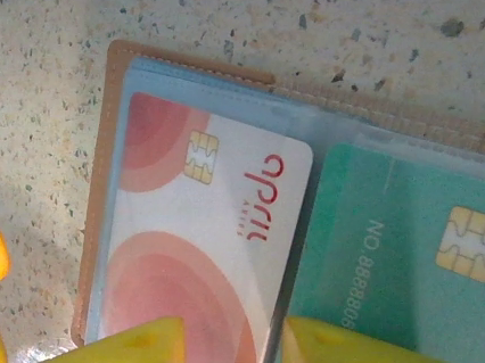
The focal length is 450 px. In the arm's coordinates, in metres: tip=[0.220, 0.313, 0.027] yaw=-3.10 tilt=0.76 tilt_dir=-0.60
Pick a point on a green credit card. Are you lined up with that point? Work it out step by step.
Green credit card: pixel (408, 261)
Going straight down, the gripper lands at: (253, 329)
Offset right in the image ≈ 0.033 m
Offset up in the image ≈ 0.020 m
Image right, in the arm's axes = (cos(yaw), sin(yaw)) = (cos(-3.10), sin(-3.10)) = (-0.999, -0.042)
Image up, in the arm's axes = (-sin(yaw), cos(yaw)) = (0.042, -0.999)
Move = offset right × image right + offset up × image up = 0.033 × (-0.999, -0.042) + 0.020 × (0.042, -0.999) = (-0.032, -0.021) m
New position = tip + move = (0.220, 0.313) + (-0.032, -0.021) = (0.188, 0.292) m
Length of the move = √((-0.032)² + (-0.021)²) = 0.038 m
Lined up (within 0.02 m)? 0.038 ≥ 0.02, so no
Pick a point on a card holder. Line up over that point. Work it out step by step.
Card holder: pixel (191, 66)
Going straight down, the gripper lands at: (253, 329)
Offset right in the image ≈ -0.025 m
Offset up in the image ≈ 0.062 m
Image right, in the arm's axes = (cos(yaw), sin(yaw)) = (cos(-3.10), sin(-3.10)) = (-0.999, -0.042)
Image up, in the arm's axes = (-sin(yaw), cos(yaw)) = (0.042, -0.999)
Move = offset right × image right + offset up × image up = -0.025 × (-0.999, -0.042) + 0.062 × (0.042, -0.999) = (0.028, -0.061) m
New position = tip + move = (0.220, 0.313) + (0.028, -0.061) = (0.248, 0.252) m
Length of the move = √(0.028² + (-0.061)²) = 0.067 m
Already lined up (within 0.02 m)? 0.067 ≥ 0.02, so no
